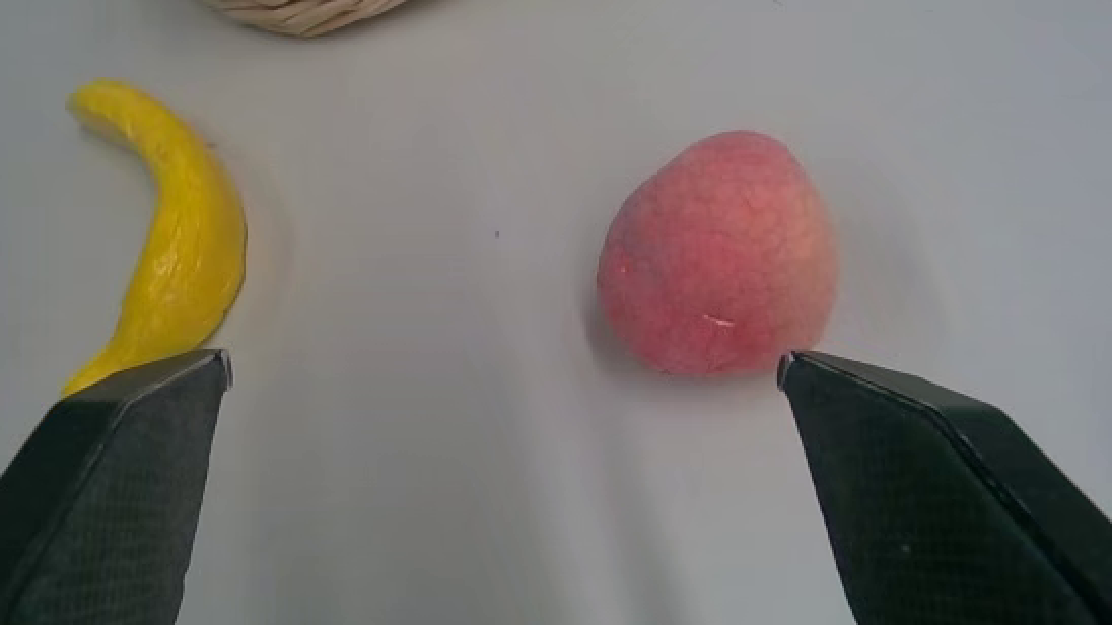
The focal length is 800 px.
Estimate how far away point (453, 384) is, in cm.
24.3
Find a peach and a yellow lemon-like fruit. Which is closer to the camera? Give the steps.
Peach: pixel (717, 264), depth ≈ 18.4 cm
Yellow lemon-like fruit: pixel (185, 285), depth ≈ 24.9 cm
Depths: 18.4 < 24.9
Closer to the camera: peach
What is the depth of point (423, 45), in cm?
31.3
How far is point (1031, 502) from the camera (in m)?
0.06
